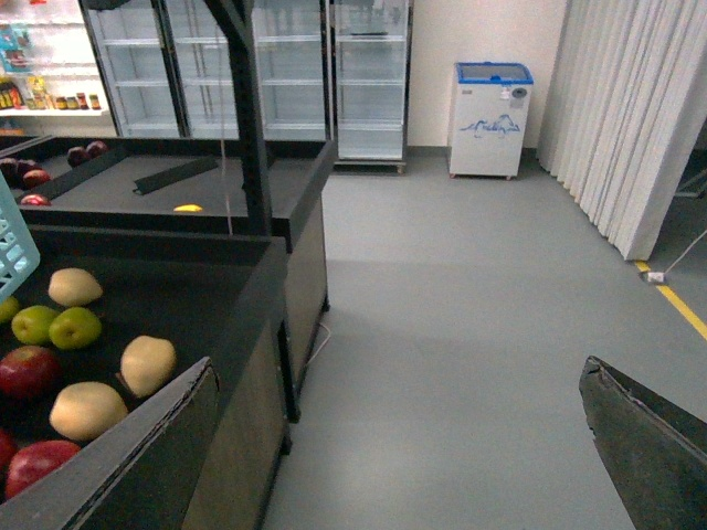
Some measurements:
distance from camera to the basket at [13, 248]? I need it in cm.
Approx. 59.9 centimeters
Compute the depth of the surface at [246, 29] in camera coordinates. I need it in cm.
Approx. 80.9 centimeters
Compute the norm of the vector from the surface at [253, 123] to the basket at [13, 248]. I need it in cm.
Approx. 45.3 centimeters
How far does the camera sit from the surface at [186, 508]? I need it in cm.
Approx. 8.7 centimeters
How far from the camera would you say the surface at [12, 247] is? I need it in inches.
Approx. 23.4 inches
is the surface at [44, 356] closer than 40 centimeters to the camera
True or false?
False
